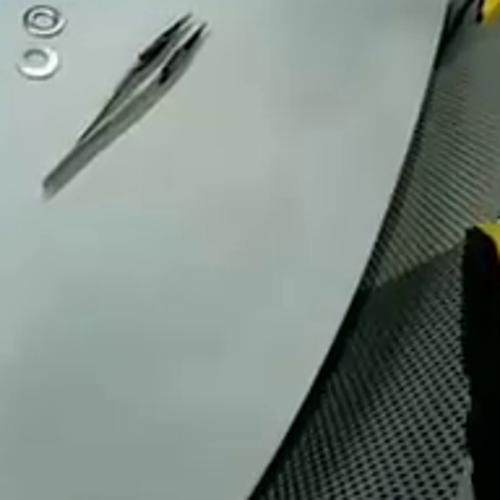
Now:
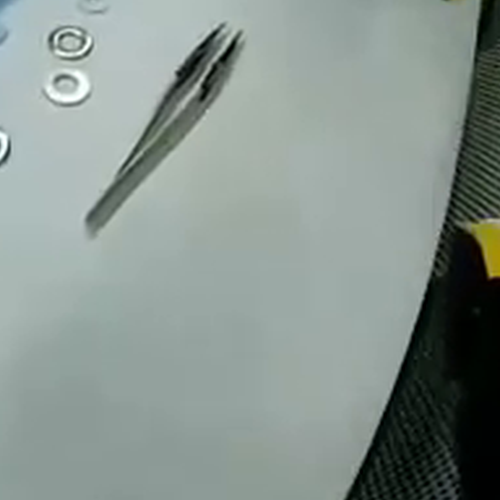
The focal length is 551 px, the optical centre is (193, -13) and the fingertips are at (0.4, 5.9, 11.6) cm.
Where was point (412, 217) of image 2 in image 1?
[362, 217]
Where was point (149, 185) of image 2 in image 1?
[106, 157]
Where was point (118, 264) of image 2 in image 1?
[71, 228]
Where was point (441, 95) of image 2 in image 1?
[402, 103]
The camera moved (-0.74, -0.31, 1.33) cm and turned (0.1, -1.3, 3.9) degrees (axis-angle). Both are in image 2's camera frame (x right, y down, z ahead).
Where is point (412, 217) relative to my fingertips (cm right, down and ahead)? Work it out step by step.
In image 1: (362, 217)
Lens distortion: too large to triangulate
Depth ≈ 19.8 cm
Right of the camera ≈ 9.0 cm
Down from the camera ≈ 9.4 cm
From the fingertips = (right, down, depth) − fingertips = (9.0, 9.4, 19.8) − (0.4, 5.9, 11.6) = (8.6, 3.5, 8.2) cm
Between the fingers? no
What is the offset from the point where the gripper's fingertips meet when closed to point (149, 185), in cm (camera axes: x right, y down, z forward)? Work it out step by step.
In image 1: (106, 157)
Lens distortion: small
With the camera's turn undone = (106, 157) rotated by (-0.1, 1.3, -3.9) degrees = (130, 163)
Parallax in y = 163 − 185 = -22 px
Pixels from centre = 163 − (-13) = 176 px
Depth = (focal length × move down − pixels from centre × move ahead) ÷ parallax = (551 × (-0.31) − 176 × 1.33) ÷ (-22) = (-170.81 − 234.08) ÷ (-22) = -404.89 ÷ (-22) = 18.4 cm
Right of the camera ≈ -1.5 cm
Down from the camera ≈ 7.0 cm
From the fingertips = (right, down, depth) − fingertips = (-1.5, 7.0, 18.4) − (0.4, 5.9, 11.6) = (-1.9, 1.1, 6.8) cm
Between the fingers? no
